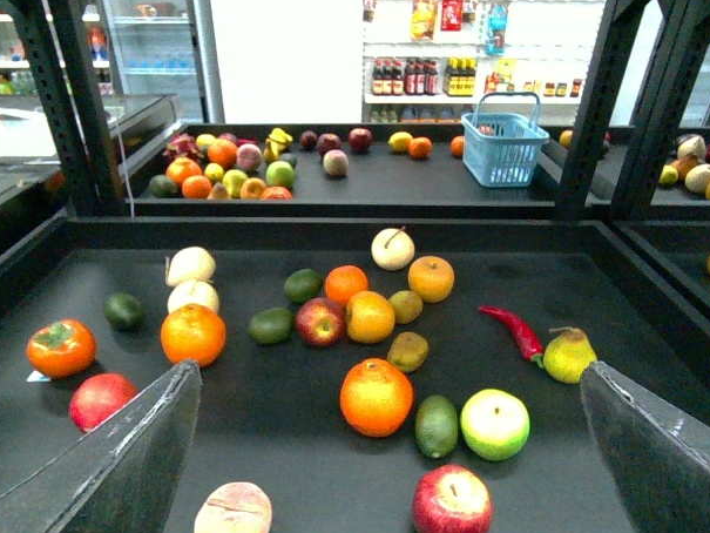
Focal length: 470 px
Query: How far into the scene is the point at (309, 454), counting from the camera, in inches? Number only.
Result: 23.1
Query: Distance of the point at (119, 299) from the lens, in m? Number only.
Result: 0.777
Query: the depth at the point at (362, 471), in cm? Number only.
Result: 56.6
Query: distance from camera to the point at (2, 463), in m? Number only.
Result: 0.570
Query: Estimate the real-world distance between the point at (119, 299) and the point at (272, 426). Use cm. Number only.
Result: 36.2
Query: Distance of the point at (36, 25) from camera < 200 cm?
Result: Yes.
